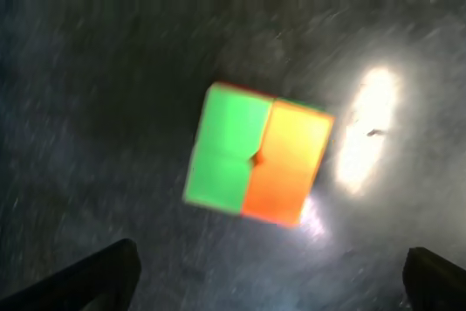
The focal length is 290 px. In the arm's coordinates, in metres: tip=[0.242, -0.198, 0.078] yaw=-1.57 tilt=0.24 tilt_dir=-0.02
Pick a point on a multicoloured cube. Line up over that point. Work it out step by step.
Multicoloured cube: pixel (257, 163)
Where the gripper would land: (276, 205)
Gap right in the image ≈ -0.009 m
Gap up in the image ≈ 0.020 m
Image right, in the arm's axes = (cos(yaw), sin(yaw)) = (cos(-1.57), sin(-1.57)) = (0.001, -1.000)
Image up, in the arm's axes = (-sin(yaw), cos(yaw)) = (1.000, 0.001)
Move = gap right * image right + gap up * image up = -0.009 * (0.001, -1.000) + 0.020 * (1.000, 0.001) = (0.020, 0.009) m
Goal = tip + move = (0.242, -0.198) + (0.020, 0.009) = (0.262, -0.189) m
Length of the move = sqrt(0.020^2 + 0.009^2) = 0.022 m
Lined up before moving (within 0.02 m)? 0.022 >= 0.02, so no
